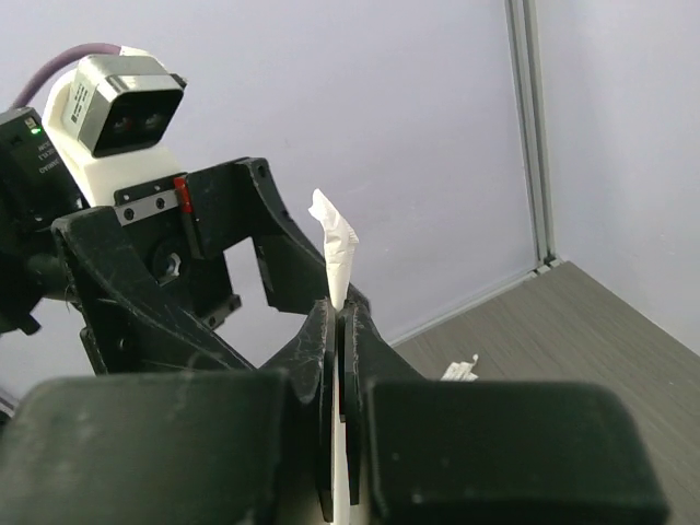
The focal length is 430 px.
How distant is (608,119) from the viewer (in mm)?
574

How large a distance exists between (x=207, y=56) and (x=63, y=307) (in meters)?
0.440

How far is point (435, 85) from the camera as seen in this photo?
649 millimetres

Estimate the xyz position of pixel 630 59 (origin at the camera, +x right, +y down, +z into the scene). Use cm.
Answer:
(33.0, -23.9, 50.1)

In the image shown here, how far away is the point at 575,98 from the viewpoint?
0.616 meters

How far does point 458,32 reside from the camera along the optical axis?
617mm

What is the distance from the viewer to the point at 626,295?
709mm

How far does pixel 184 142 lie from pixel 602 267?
707mm

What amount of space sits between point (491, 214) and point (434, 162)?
170 millimetres

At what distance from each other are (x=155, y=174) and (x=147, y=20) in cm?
40.8

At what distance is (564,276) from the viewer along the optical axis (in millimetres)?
801

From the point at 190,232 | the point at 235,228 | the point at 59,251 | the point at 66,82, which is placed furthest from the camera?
the point at 235,228

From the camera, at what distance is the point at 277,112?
2.003 feet

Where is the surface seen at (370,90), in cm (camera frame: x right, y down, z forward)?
(2.8, -25.3, 62.8)

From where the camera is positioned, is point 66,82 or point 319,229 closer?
point 66,82

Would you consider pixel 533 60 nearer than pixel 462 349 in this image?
Yes

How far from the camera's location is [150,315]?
0.572 ft

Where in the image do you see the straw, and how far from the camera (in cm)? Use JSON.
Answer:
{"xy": [337, 246], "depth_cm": 12.9}
